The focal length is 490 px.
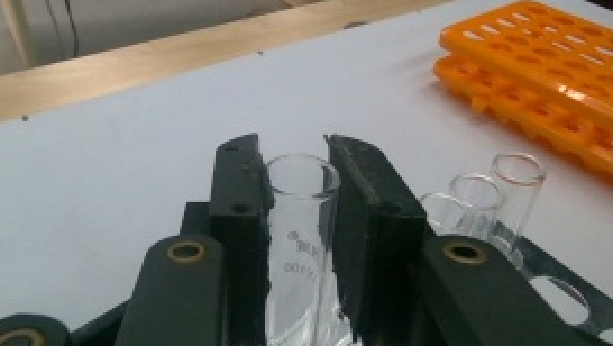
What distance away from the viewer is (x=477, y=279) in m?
0.072

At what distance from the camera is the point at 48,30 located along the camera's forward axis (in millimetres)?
1503

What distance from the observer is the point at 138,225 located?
26.2 cm

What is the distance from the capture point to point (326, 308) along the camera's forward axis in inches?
3.94

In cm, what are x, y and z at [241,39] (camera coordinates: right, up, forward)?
(-6.7, 13.5, 48.6)

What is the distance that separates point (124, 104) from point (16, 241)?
0.138 metres

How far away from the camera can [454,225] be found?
0.457ft

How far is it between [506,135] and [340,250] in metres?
0.309

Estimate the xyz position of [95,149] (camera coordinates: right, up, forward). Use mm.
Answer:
(-139, 15, 306)

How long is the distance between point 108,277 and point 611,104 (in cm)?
31.1

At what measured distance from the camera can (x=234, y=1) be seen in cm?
211.5

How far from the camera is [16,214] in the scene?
0.256 metres

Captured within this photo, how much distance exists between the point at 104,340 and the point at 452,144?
0.319m

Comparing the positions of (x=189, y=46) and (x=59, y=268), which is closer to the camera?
(x=59, y=268)

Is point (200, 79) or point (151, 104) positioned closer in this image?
point (151, 104)

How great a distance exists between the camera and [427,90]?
406mm

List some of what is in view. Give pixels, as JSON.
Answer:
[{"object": "clear glass tube", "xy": [297, 216]}]

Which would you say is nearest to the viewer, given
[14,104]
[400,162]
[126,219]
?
[126,219]
